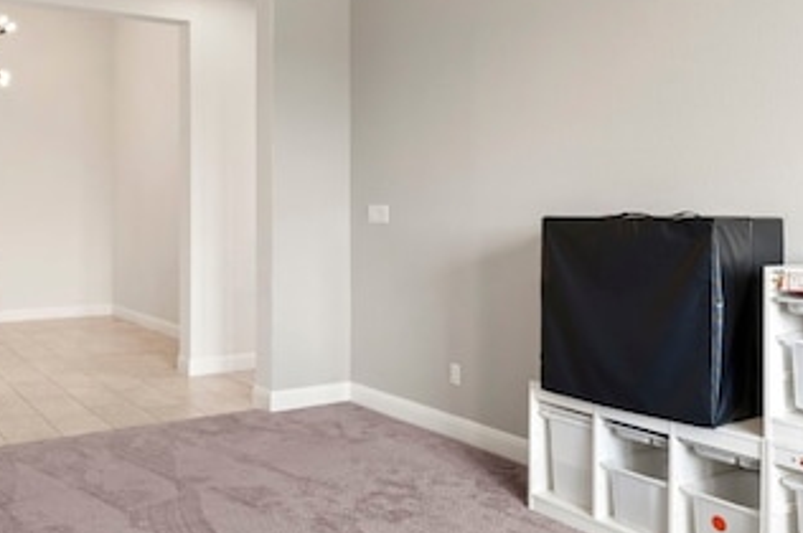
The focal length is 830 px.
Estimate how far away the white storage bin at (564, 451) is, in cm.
311.7
